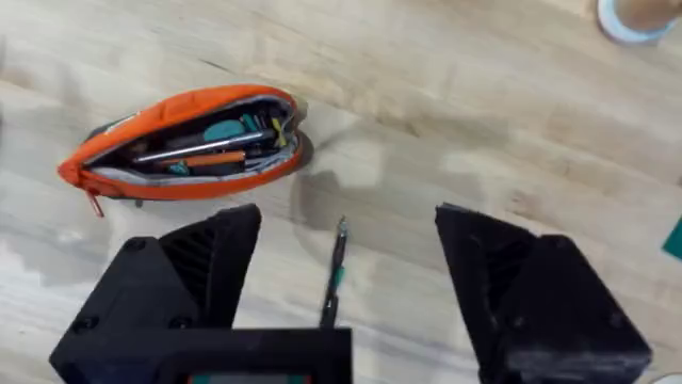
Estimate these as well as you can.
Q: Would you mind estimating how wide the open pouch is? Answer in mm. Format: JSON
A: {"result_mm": 93}
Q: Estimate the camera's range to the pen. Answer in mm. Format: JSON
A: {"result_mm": 438}
